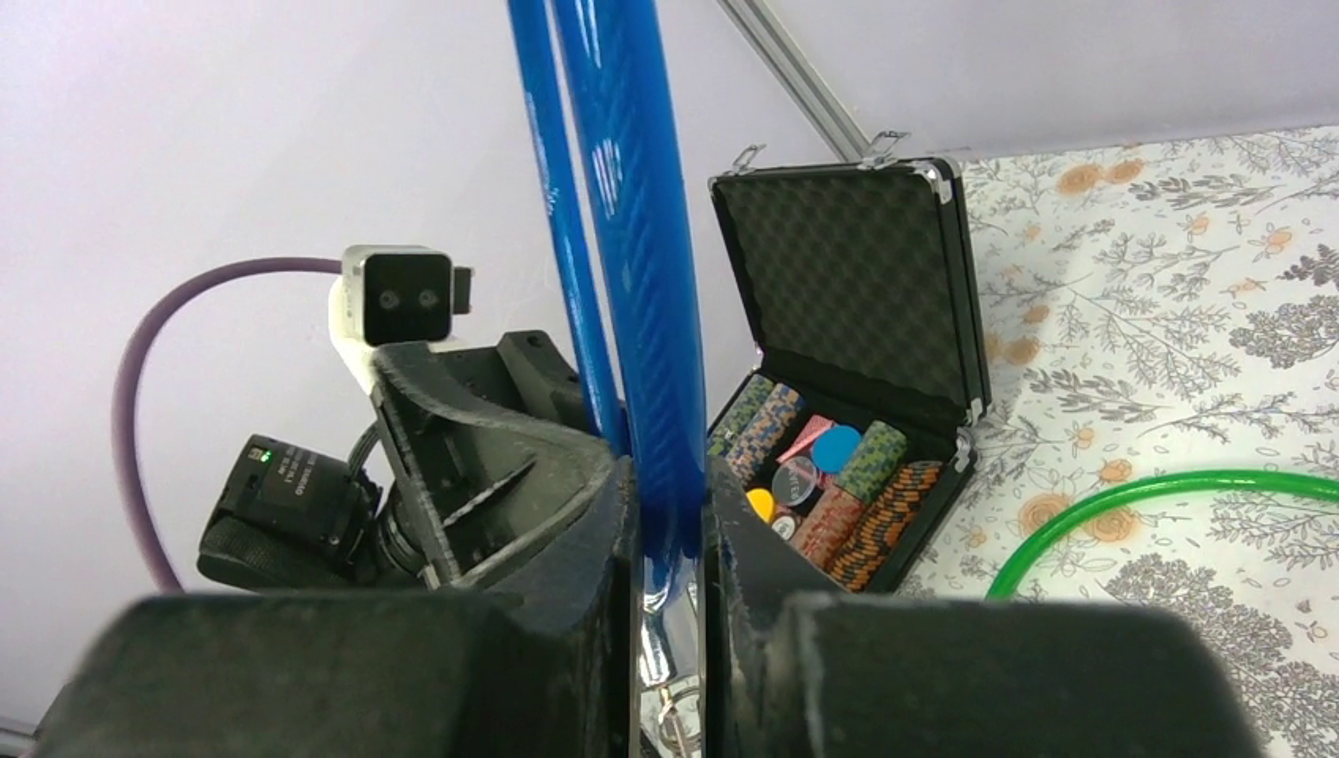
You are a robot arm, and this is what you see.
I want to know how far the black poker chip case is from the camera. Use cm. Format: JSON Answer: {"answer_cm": 58.3}
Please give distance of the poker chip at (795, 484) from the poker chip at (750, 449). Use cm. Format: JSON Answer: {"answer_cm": 6.6}
